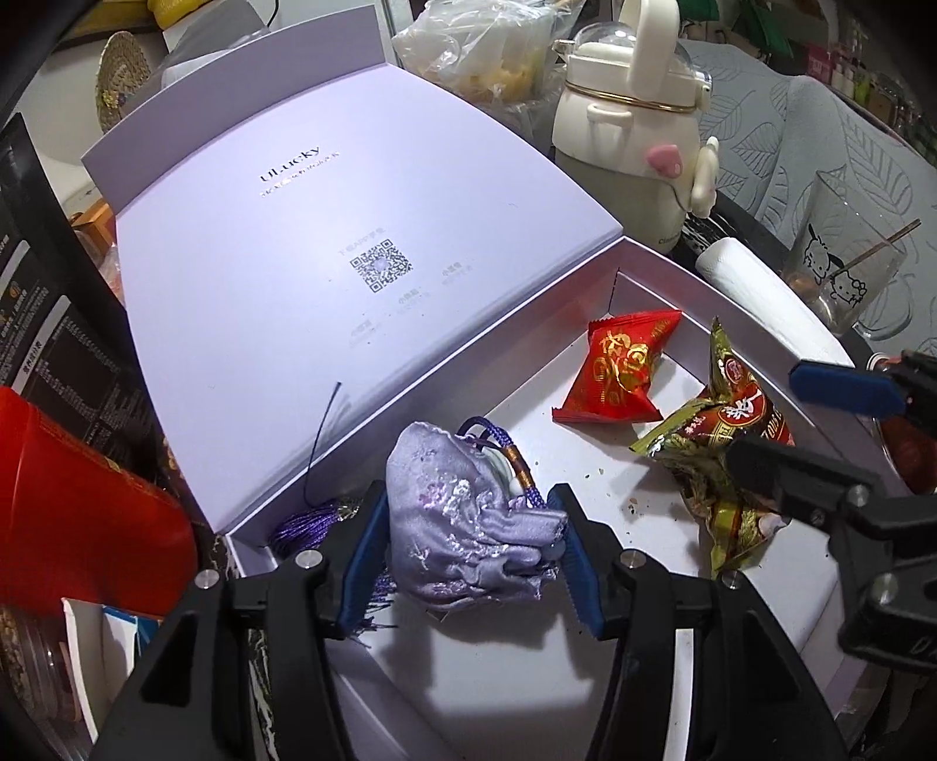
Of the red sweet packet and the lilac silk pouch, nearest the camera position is the lilac silk pouch.
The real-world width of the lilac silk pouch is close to 4.4 centimeters.
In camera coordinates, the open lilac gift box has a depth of 10.8 centimeters.
